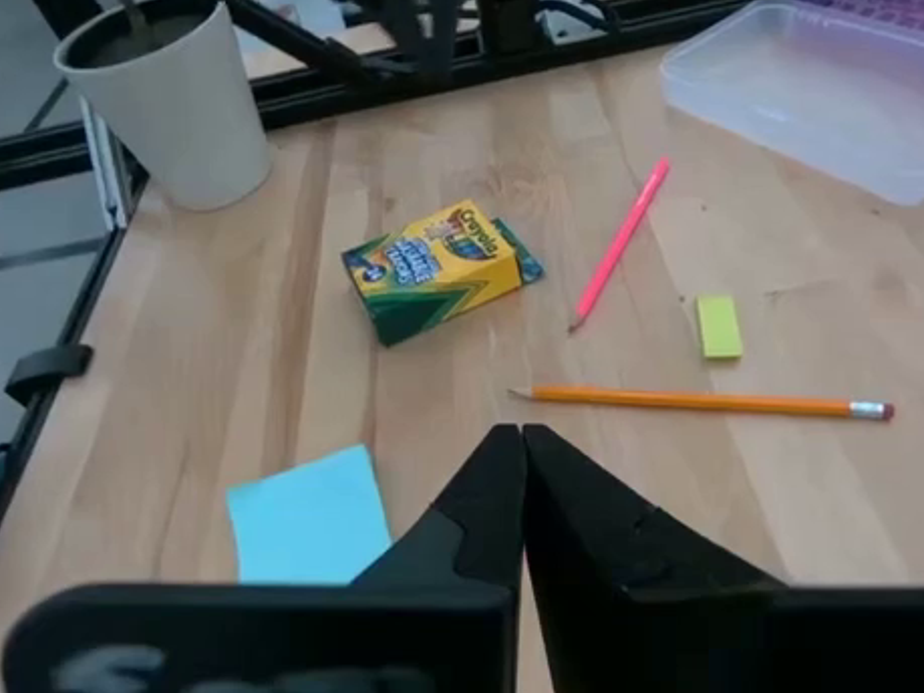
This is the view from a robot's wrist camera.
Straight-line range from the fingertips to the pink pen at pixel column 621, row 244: 0.34 m.
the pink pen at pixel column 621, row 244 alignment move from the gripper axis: 0.10 m right and 0.04 m down.
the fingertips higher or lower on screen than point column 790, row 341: Lower.
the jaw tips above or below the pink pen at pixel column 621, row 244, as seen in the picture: Below.
